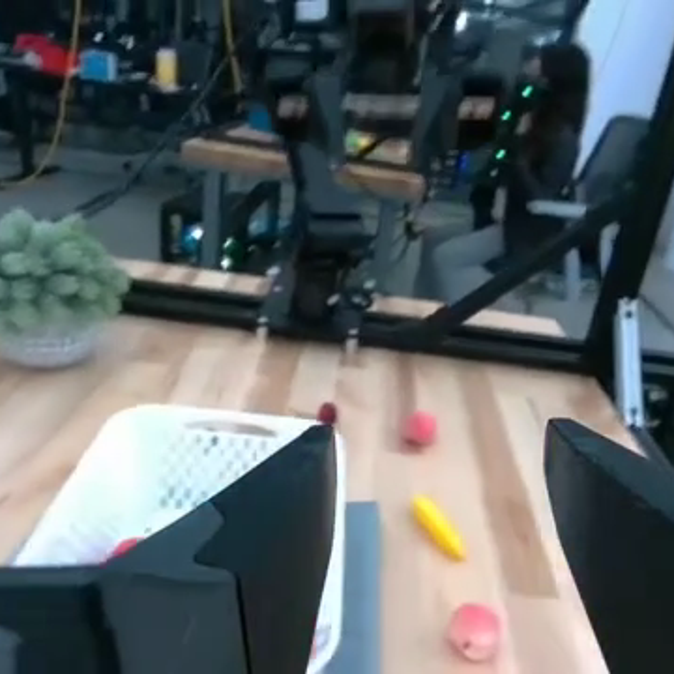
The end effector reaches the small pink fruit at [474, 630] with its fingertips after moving 4.4 cm right, 22.8 cm down and 18.4 cm forward.
